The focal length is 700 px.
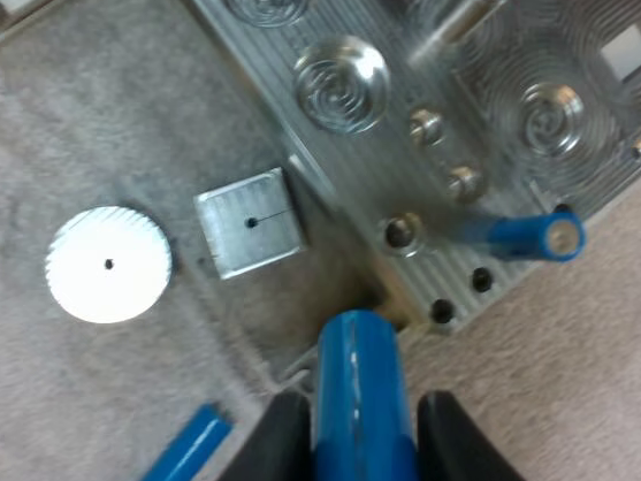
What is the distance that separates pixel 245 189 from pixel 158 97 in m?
0.067

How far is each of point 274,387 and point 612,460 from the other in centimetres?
18.3

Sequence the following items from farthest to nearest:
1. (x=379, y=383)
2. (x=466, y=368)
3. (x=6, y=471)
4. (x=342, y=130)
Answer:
(x=466, y=368), (x=6, y=471), (x=342, y=130), (x=379, y=383)

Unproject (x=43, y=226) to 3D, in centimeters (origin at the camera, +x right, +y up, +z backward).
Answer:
(-12.7, 0.7, -32.3)

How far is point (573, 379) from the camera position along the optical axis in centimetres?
36.5

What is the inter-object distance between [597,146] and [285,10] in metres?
0.146

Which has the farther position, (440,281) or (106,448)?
(106,448)

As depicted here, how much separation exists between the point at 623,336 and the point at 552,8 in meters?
0.174

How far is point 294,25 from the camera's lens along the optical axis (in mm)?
288

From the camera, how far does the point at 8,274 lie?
32.0 centimetres

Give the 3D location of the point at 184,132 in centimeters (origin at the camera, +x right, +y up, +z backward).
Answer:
(-6.5, 5.1, -33.5)

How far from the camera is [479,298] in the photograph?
297mm

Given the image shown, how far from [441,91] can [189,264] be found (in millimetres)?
140

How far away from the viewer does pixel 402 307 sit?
30.1 centimetres

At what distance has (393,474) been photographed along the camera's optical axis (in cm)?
9.5

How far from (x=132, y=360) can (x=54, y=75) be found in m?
0.137

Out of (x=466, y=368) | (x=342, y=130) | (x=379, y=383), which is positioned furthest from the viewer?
(x=466, y=368)

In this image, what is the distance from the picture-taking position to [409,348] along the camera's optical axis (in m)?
0.351

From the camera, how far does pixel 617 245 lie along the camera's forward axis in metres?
0.370

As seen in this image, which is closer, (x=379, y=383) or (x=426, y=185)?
(x=379, y=383)

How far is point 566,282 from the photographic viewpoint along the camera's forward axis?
36.5 centimetres

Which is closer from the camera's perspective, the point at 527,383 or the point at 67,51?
the point at 67,51

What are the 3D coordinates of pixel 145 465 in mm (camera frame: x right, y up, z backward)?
(-81, -105, -328)
